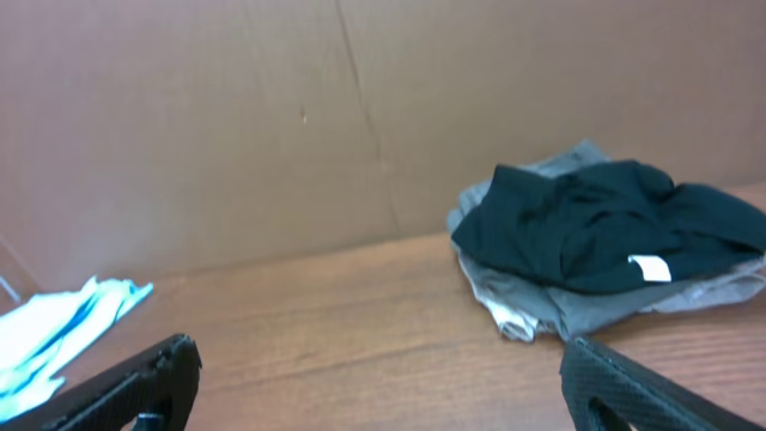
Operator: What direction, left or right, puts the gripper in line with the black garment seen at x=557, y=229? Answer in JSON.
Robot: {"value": "right"}
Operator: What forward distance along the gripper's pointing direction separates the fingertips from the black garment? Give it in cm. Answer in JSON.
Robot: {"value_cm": 31}
